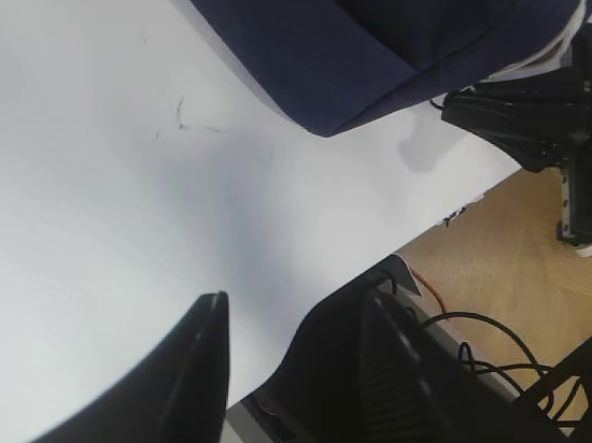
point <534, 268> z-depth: 135.0 cm.
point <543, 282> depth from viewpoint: 136.4 cm.
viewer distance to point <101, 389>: 33.7 cm.
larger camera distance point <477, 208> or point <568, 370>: Point <477, 208>.
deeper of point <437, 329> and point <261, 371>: Point <437, 329>.
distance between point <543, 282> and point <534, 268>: 4.7 cm.
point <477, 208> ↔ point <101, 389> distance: 110.0 cm.
